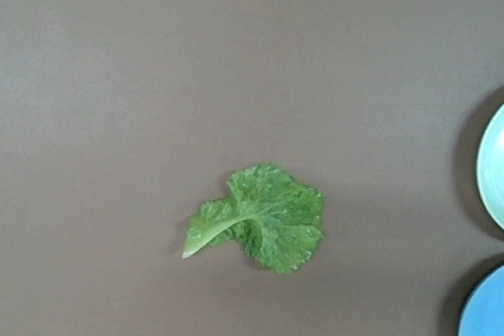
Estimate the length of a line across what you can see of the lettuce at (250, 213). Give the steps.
True span ≈ 14.1 cm
Edges: (201, 206), (319, 225)
Span in pixels = √((319 − 201)² + (225 − 206)²) = 120 px
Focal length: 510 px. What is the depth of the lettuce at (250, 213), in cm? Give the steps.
Distance from the camera = focal length × true span / span in pixels = 510 × 14.1 / 120 = 59.9 cm
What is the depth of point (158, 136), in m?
0.594
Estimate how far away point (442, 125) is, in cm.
59.3
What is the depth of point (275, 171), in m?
0.595
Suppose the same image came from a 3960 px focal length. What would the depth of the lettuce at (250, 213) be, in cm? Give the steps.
Distance from the camera = focal length × true span / span in pixels = 3960 × 14.1 / 120 = 465.3 cm
